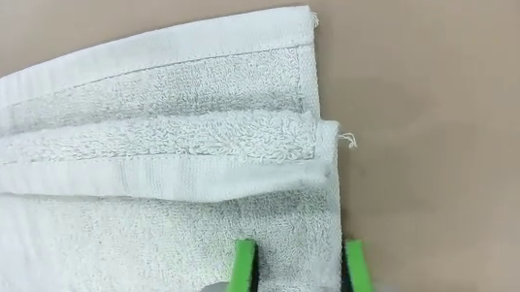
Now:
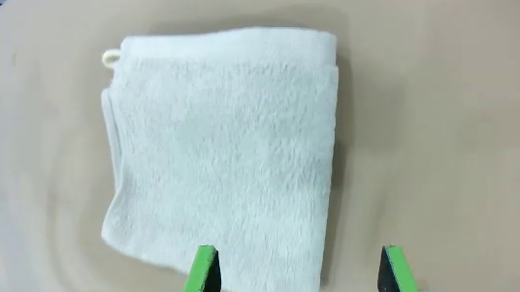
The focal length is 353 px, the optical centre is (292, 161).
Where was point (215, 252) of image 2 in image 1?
on the gripper
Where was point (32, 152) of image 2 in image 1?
out of view
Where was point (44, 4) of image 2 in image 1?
out of view
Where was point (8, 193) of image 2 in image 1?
out of view
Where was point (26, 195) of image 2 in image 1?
out of view
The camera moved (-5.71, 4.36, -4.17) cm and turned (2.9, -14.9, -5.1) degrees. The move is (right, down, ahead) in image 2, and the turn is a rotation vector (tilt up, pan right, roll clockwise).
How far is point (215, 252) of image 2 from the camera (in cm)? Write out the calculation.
Match in image 1: it moves with the camera, so can't triangulate
Depth by eye ≈ 13.6 cm
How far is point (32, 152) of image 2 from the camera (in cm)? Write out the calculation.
Match in image 1: out of view, so can't triangulate
Depth by eye ≈ 35.1 cm
